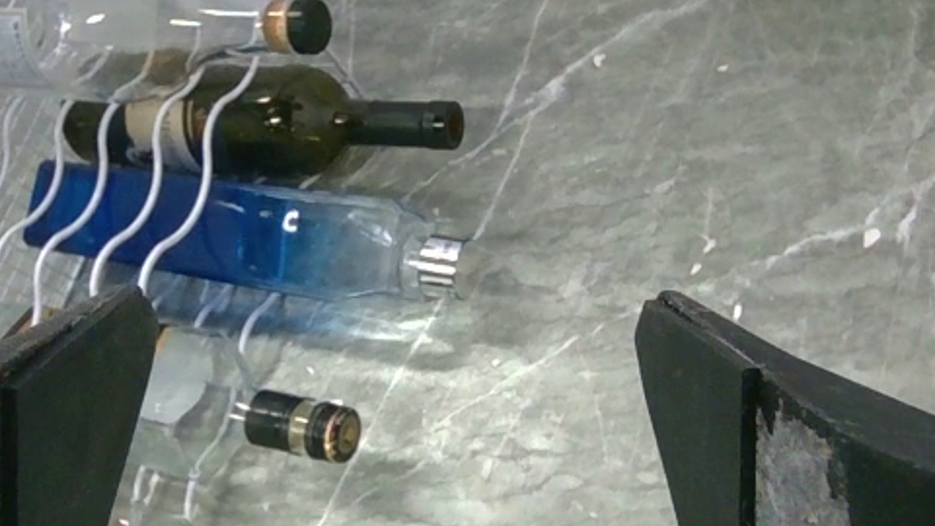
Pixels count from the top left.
Looking at this image, is the gripper to the left of the dark wine bottle at pixel (287,129)? Reply YES or NO.
NO
Against the translucent blue bottle at pixel (304,242), is the dark wine bottle at pixel (287,129) down or up in the picture?
Up
With the gripper camera fixed, should the translucent blue bottle at pixel (304,242) be shifted right or left to centre it horizontally?
Right
